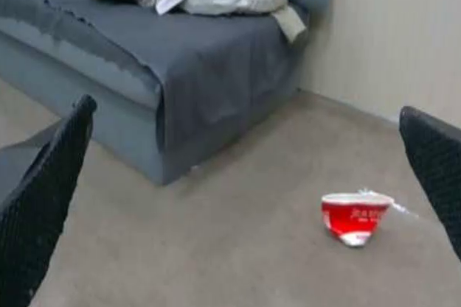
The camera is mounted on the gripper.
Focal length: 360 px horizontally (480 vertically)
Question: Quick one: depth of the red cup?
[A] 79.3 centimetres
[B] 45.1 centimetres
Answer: [A] 79.3 centimetres

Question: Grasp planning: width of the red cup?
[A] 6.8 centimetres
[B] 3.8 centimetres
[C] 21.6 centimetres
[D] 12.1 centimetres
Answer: [D] 12.1 centimetres

